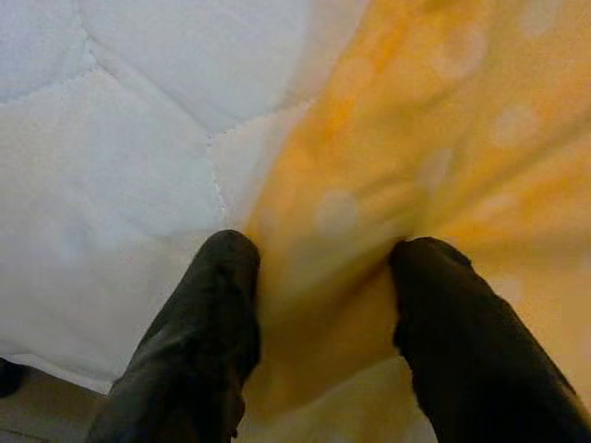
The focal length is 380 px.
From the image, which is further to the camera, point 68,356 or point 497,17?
point 68,356

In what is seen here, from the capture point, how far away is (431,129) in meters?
0.082

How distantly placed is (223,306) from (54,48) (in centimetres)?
7.6

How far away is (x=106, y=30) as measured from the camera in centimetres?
8.7

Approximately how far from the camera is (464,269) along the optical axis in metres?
0.081

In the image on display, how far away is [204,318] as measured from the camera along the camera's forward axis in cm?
6.4

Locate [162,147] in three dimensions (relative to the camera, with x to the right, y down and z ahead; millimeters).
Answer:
(-35, -19, 98)

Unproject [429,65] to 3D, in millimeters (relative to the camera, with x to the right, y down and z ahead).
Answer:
(28, -32, 78)

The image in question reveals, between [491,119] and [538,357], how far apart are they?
0.052m

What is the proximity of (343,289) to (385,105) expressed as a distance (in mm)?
43

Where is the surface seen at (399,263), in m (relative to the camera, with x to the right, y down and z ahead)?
(0.025, 0.011, 0.088)

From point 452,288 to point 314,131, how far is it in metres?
0.046

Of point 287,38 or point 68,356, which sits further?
point 68,356

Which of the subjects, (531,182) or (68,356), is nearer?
(531,182)

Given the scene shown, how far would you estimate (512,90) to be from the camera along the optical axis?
0.084 metres

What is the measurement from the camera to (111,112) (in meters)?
0.095

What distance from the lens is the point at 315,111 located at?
8.8 cm

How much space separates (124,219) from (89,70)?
0.126 feet

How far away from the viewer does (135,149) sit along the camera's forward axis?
3.82 inches

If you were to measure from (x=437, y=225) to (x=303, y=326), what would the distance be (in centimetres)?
4.1

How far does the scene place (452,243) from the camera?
9.4 cm
